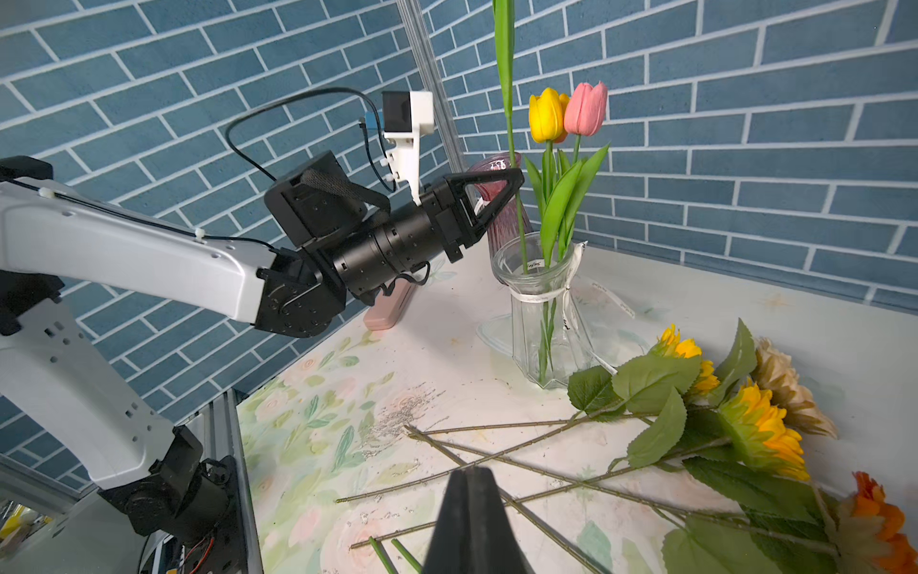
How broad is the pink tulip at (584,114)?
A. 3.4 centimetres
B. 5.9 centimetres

A

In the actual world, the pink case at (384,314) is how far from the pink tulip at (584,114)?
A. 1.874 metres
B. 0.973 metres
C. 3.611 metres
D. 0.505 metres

D

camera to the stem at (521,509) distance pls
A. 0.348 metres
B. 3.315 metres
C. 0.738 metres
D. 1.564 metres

A

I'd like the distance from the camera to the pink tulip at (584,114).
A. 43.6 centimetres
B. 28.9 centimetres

B

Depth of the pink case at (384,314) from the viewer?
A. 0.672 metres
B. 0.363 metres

A

